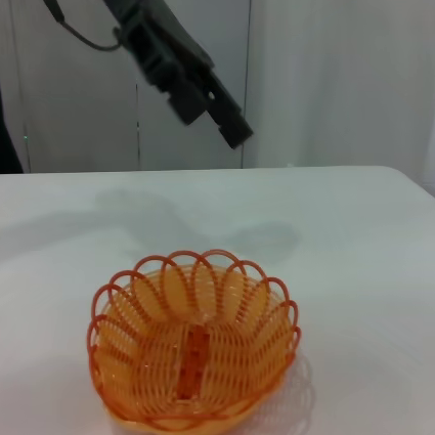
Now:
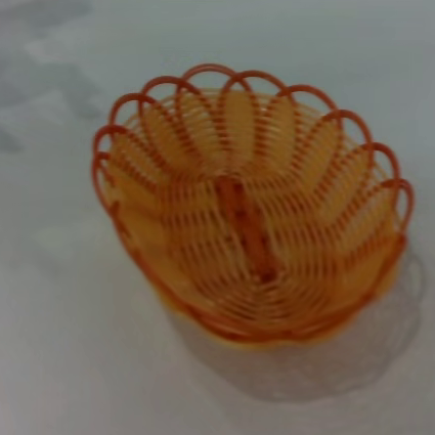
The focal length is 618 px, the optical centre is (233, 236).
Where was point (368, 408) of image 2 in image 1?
out of view
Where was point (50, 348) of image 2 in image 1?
out of view
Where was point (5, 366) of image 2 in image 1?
out of view
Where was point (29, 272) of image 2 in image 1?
out of view
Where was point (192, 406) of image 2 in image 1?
out of view
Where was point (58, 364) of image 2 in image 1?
out of view
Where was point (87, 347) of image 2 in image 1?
out of view
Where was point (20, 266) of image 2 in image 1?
out of view
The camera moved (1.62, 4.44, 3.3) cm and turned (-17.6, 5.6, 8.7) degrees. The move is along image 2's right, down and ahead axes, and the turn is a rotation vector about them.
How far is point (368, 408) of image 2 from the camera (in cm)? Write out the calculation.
Match in image 1: out of view, so can't triangulate
Depth by eye ≈ 27.3 cm
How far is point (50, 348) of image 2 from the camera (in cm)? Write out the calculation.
Match in image 1: out of view, so can't triangulate
Depth by eye ≈ 29.3 cm
